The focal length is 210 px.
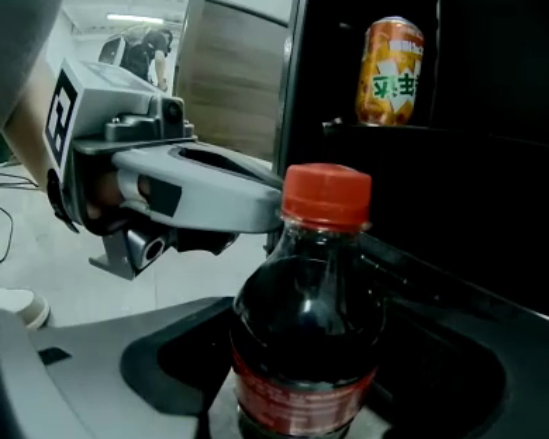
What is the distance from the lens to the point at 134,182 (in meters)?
0.114

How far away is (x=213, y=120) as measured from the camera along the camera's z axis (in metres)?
0.729

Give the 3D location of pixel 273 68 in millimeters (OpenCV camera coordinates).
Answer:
(-21, -625, 760)

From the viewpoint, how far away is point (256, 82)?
754 millimetres

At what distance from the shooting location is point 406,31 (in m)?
0.132

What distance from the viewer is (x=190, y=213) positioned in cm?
11.7

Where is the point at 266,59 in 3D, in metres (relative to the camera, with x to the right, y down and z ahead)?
(-0.052, -0.647, 0.735)

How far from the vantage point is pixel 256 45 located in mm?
695

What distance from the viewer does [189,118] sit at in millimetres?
687

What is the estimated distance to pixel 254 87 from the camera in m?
0.757

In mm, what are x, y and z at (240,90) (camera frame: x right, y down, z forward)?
(-146, -489, 736)

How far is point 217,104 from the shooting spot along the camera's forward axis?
2.351 feet
